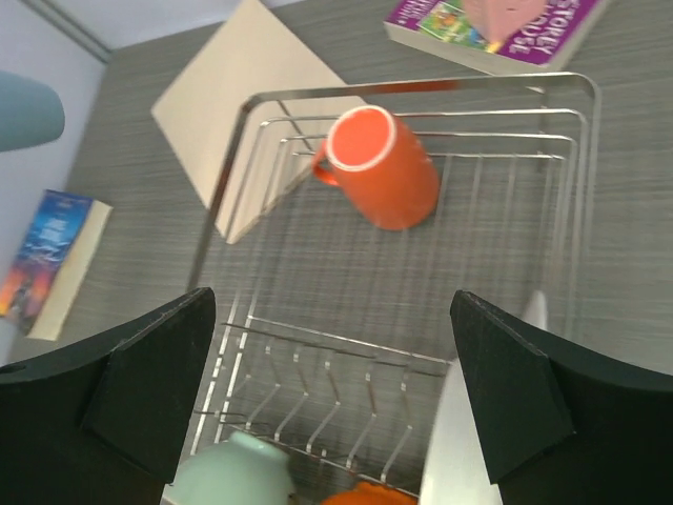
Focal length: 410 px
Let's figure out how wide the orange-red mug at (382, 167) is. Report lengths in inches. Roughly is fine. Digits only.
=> 3
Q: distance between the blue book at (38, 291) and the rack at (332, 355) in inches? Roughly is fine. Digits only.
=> 18
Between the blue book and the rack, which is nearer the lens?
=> rack
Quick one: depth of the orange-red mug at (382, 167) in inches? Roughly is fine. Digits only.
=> 12
